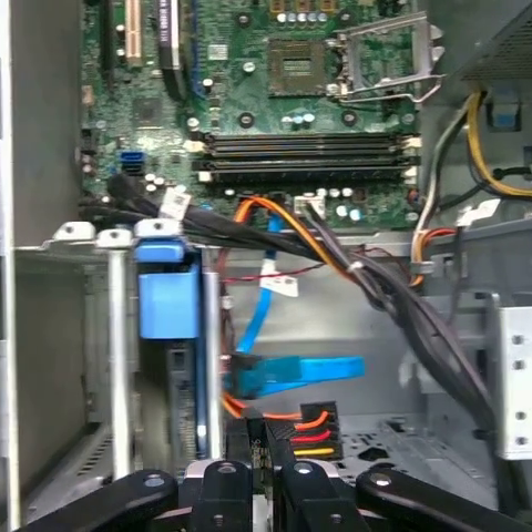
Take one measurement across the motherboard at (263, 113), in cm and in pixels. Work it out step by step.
Real size: about 24.4 cm
Edges: (84, 112), (417, 115)
Size in the image = sqrt((417 - 84)^2 + (115 - 112)^2) = 333 px
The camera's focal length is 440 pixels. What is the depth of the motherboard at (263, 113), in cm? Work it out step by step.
Depth = focal length * real size / size in the image = 440 * 24.4 / 333 = 32.2 cm
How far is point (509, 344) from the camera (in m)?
0.174
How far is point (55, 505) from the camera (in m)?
0.190
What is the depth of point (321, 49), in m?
0.320
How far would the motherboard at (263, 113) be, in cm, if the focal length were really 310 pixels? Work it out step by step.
Depth = focal length * real size / size in the image = 310 * 24.4 / 333 = 22.7 cm
